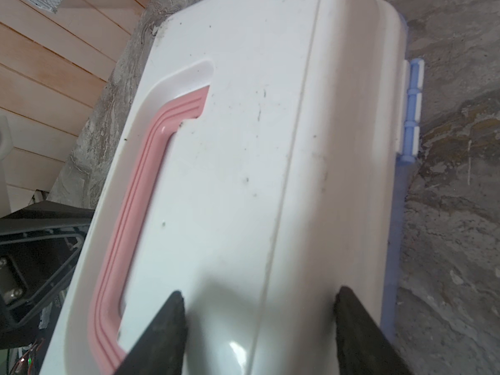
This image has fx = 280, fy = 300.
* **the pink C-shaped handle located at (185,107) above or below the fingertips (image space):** above
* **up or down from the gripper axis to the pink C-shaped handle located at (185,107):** up
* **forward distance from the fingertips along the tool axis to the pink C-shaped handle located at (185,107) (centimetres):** 8
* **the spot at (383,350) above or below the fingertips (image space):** below
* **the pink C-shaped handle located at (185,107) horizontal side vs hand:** left
